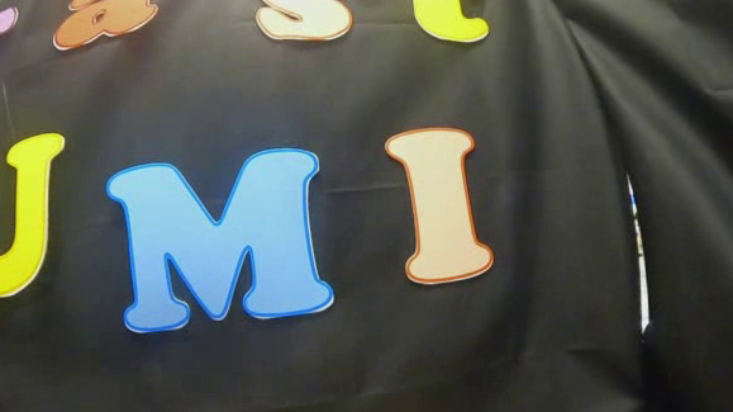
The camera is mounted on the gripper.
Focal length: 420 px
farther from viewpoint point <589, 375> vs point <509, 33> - point <509, 33>
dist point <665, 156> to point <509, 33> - 18.2 inches
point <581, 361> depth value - 26.1 inches
